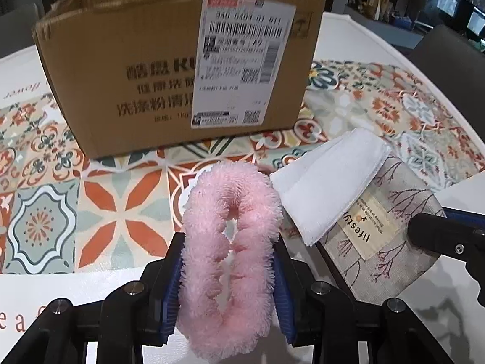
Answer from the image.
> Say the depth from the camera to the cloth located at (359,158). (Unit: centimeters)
Roughly 14.3cm.
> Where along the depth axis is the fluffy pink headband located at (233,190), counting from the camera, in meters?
Roughly 0.112m.
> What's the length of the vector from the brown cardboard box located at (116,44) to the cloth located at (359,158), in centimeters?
Roughly 18.2cm.
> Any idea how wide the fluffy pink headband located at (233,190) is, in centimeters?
Roughly 3.6cm.
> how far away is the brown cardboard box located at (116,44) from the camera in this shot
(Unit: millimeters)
Roughly 158mm.
